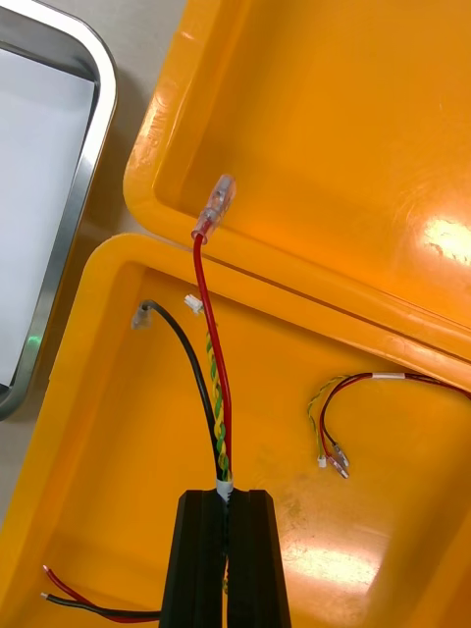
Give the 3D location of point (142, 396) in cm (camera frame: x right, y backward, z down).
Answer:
(-6.2, -28.3, 6.1)

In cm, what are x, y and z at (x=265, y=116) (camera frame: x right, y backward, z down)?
(2.5, -25.1, -12.9)

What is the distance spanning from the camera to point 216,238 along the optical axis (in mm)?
200

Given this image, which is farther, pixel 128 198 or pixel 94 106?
pixel 94 106

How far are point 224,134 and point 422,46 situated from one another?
0.454 ft

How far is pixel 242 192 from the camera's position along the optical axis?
0.259 m

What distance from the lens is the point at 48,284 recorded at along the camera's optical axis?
244mm

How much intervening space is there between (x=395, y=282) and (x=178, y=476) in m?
0.215

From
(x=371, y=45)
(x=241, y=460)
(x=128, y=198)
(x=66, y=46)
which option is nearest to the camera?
(x=128, y=198)

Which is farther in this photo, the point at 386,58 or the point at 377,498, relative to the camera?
the point at 377,498

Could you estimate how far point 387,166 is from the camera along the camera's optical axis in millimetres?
258

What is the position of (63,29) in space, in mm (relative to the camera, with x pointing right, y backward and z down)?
(-91, -213, -158)

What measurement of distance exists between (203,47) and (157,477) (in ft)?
0.915

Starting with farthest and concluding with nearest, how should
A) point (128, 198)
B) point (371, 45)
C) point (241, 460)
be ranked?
point (241, 460), point (371, 45), point (128, 198)

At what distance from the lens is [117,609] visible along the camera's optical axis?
1.026 feet

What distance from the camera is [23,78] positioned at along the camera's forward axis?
0.243 metres

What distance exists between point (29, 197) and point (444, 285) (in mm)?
291

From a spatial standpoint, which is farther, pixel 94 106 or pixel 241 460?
pixel 241 460

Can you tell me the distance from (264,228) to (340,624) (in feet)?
1.092

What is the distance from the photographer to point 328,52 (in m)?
0.245

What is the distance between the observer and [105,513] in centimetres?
30.0

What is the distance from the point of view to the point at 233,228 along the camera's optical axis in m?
0.263

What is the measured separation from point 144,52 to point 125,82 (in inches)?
0.89
